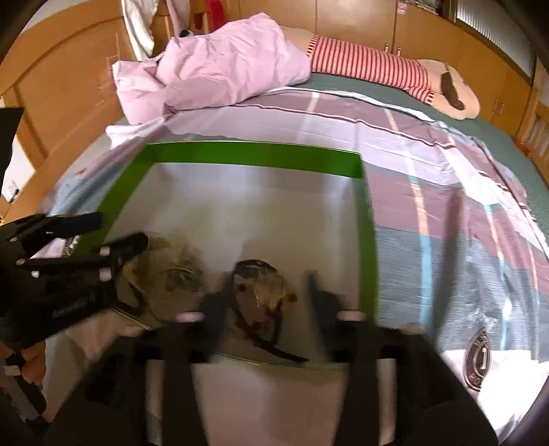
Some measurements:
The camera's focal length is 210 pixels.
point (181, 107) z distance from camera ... 39.7 centimeters.
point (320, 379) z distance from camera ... 14.2 centimeters.
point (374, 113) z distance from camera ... 43.1 centimeters.
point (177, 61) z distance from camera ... 38.6 centimeters.
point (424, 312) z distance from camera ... 16.6 centimeters.
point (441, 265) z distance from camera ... 19.4 centimeters.
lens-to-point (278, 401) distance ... 13.2 centimeters.
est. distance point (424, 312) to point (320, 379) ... 12.8 centimeters.
